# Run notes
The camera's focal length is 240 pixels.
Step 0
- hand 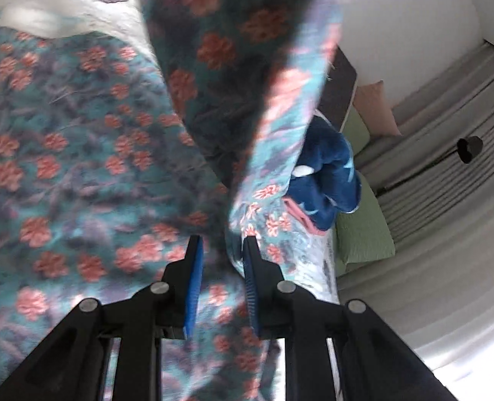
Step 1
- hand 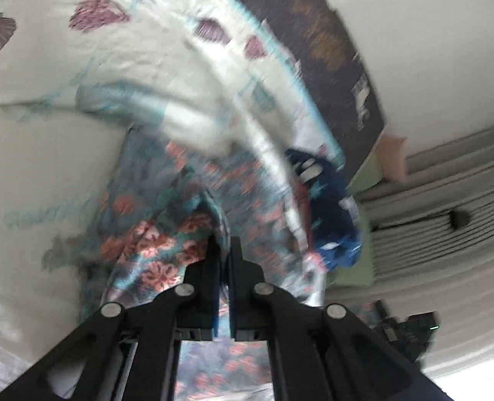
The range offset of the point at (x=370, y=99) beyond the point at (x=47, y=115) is 933 millimeters.
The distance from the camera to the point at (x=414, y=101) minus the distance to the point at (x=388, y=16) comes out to 371 millimeters.
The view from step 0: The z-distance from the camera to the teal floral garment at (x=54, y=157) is 108 millimeters.
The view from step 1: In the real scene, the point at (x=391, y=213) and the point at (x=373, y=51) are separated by 1029 millimeters, point to point.
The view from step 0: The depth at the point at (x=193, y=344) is 129 millimeters.
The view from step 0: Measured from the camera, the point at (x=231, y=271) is 174 millimeters away.
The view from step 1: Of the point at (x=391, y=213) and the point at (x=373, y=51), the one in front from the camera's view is the point at (x=373, y=51).
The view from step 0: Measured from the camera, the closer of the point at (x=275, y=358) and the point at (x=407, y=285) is the point at (x=275, y=358).
